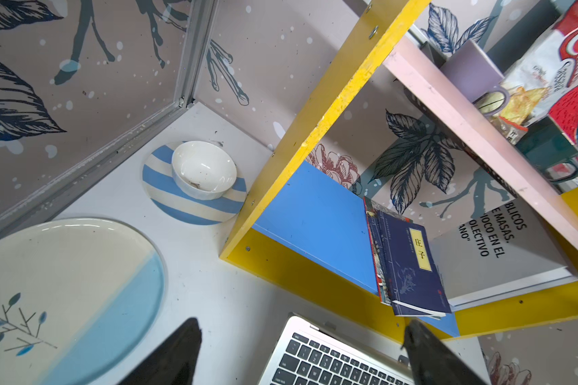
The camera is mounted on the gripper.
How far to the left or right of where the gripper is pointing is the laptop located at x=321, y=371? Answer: Something like 2.3 cm to the right.
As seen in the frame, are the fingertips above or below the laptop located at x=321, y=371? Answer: In the frame, the fingertips are above the laptop located at x=321, y=371.
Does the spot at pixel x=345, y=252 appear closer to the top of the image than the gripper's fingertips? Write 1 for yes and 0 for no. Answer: 1.
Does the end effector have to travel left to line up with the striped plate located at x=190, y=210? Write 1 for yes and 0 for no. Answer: 1
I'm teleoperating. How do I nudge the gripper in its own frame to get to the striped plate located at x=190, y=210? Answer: Move 22.4 cm to the left, 13.2 cm down and 32.9 cm forward.
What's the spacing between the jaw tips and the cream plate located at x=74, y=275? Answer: 38.2 cm away.
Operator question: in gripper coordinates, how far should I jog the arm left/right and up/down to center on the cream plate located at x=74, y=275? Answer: To center the cream plate located at x=74, y=275 on the tool axis, the gripper moves 31.2 cm to the left and 13.8 cm down.
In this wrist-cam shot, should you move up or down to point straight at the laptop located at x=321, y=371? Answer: Down, in the image.
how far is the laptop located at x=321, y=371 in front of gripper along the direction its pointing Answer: The laptop located at x=321, y=371 is 12.1 cm ahead.
